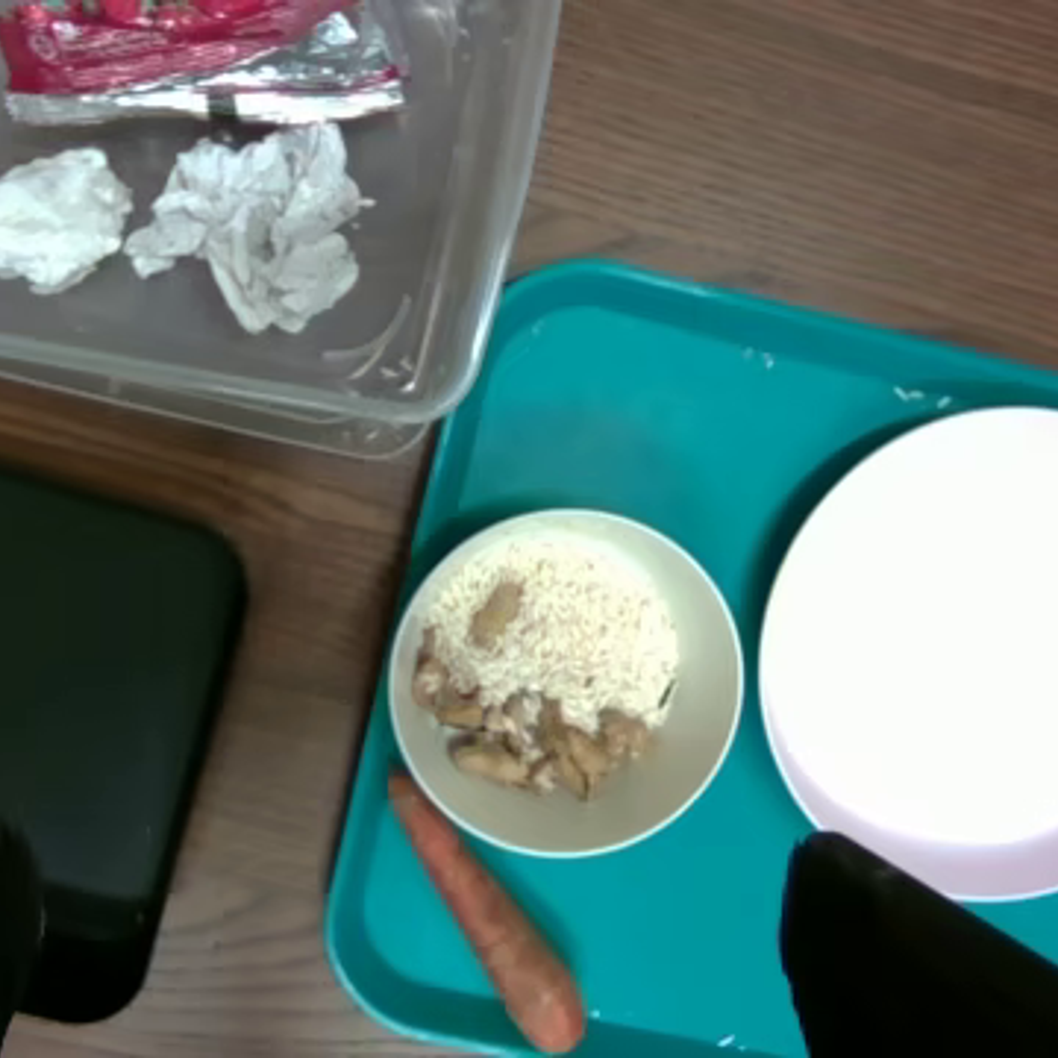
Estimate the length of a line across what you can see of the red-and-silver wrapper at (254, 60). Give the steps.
True span ≈ 12.4 cm
Opposite edges: (7, 64), (395, 59)
Span in pixels = √((395 - 7)² + (64 - 59)²) = 388 px
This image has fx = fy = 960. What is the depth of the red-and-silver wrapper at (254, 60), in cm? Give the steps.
Depth = focal length · true span / span in pixels = 960 · 12.4 / 388 = 30.7 cm
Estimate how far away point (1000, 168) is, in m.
0.358
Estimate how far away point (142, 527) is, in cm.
35.6
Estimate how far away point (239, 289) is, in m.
0.317
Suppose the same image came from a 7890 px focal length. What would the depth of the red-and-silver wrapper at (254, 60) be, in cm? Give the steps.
Depth = focal length · true span / span in pixels = 7890 · 12.4 / 388 = 252.2 cm
